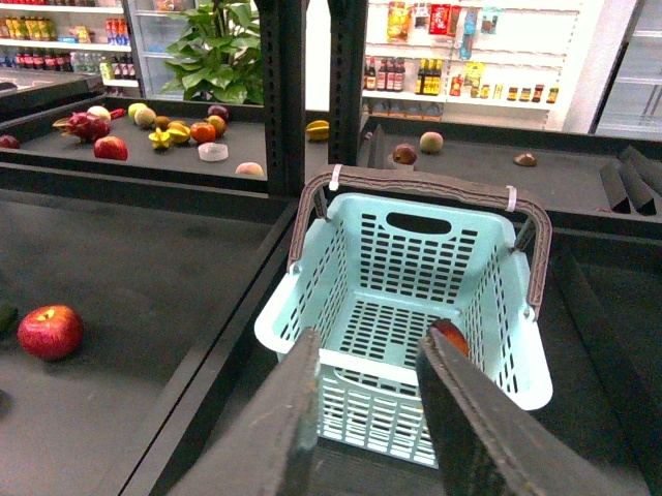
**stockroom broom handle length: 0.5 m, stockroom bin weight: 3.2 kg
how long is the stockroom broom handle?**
0.5 m

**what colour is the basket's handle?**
The handle is brown.

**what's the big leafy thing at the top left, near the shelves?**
a green plant

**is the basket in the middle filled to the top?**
no, it's nearly empty

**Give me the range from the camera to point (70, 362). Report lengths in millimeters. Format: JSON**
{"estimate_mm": 600}

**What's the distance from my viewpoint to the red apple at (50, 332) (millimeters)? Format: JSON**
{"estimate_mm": 580}

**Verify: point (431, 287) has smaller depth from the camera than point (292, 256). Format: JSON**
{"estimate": false}

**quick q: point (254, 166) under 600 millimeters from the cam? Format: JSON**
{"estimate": false}

